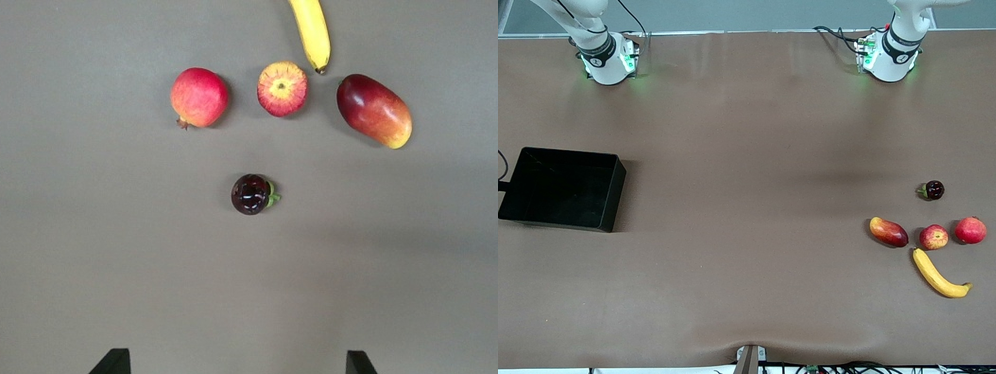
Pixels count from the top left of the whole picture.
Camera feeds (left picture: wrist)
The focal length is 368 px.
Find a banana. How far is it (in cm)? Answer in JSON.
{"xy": [311, 33], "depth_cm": 48.1}
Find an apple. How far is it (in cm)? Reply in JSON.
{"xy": [281, 89], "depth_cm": 48.1}
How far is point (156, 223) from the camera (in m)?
0.626
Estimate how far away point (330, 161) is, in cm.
56.7
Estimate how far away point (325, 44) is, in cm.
49.0
